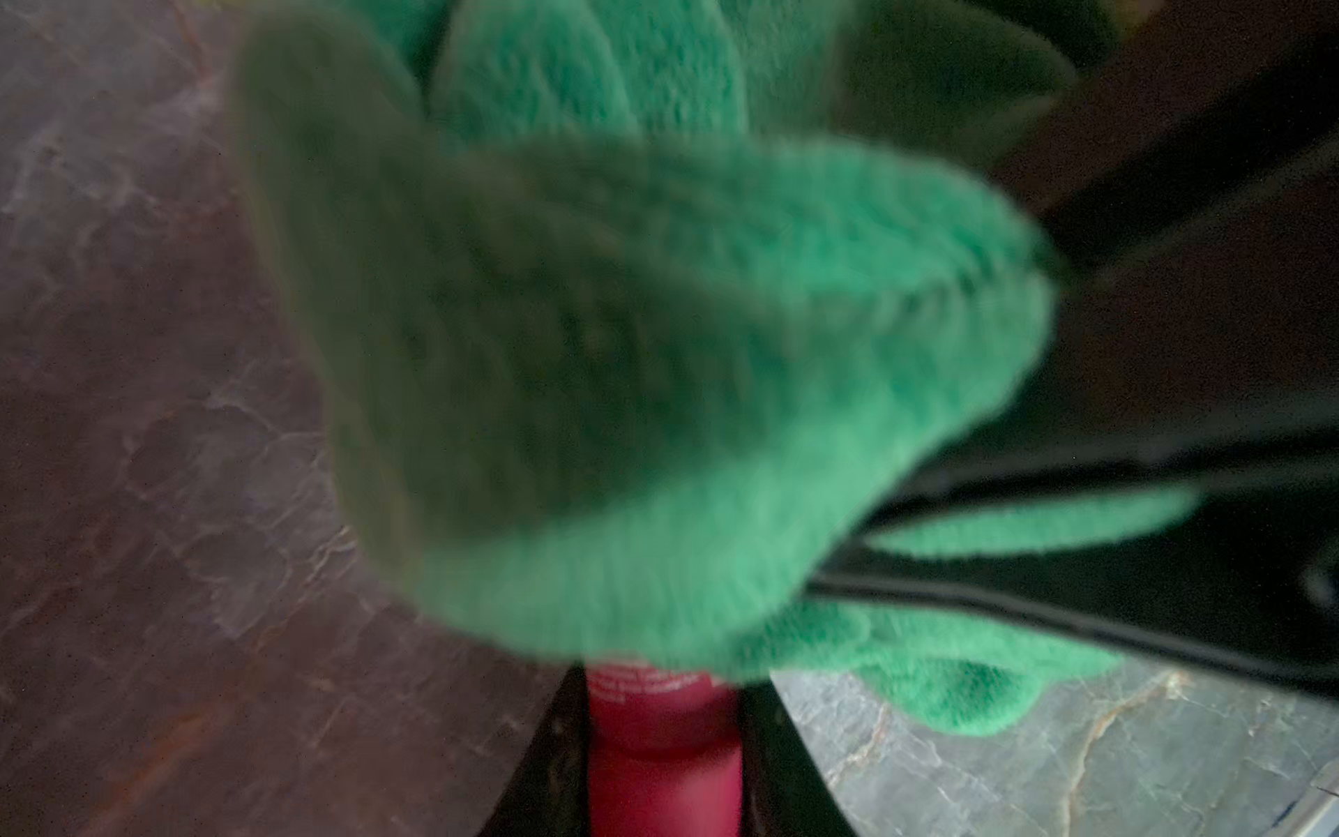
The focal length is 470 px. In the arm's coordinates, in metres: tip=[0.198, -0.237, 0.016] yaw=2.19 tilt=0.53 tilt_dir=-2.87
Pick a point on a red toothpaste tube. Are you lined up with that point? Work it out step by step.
Red toothpaste tube: at (662, 768)
Going straight down, the gripper lands at: (666, 680)
Offset right in the image ≈ -0.005 m
Offset up in the image ≈ -0.002 m
Image right, in the arm's axes = (cos(yaw), sin(yaw)) = (cos(2.19), sin(2.19)) = (-0.580, 0.814)
Image up, in the arm's axes = (-sin(yaw), cos(yaw)) = (-0.814, -0.580)
Move = offset right · image right + offset up · image up = -0.005 · (-0.580, 0.814) + (-0.002) · (-0.814, -0.580) = (0.005, -0.003) m
Goal = tip + move = (0.198, -0.237) + (0.005, -0.003) = (0.203, -0.240) m
Distance to move = √(0.005² + (-0.003)²) = 0.006 m
Lined up (within 0.02 m)? 0.006 < 0.02, so yes
